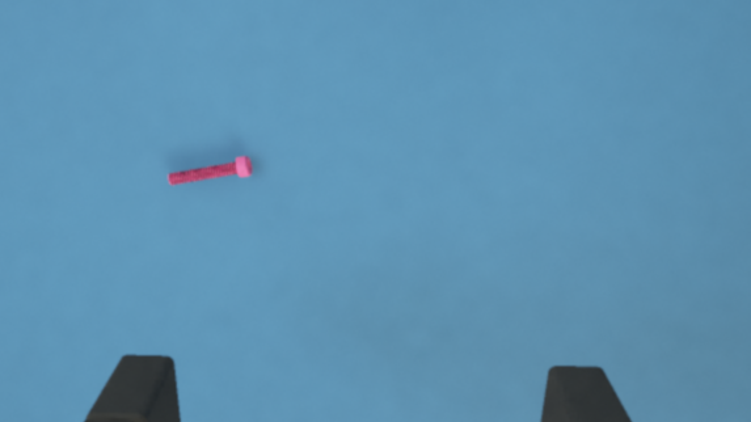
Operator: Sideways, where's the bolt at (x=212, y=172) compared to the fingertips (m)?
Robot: 0.035 m to the left
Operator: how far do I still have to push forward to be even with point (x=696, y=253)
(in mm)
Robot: 47 mm
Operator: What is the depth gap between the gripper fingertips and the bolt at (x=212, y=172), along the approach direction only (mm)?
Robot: 50 mm
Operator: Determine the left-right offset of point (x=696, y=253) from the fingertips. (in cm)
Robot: 7.9 cm to the right
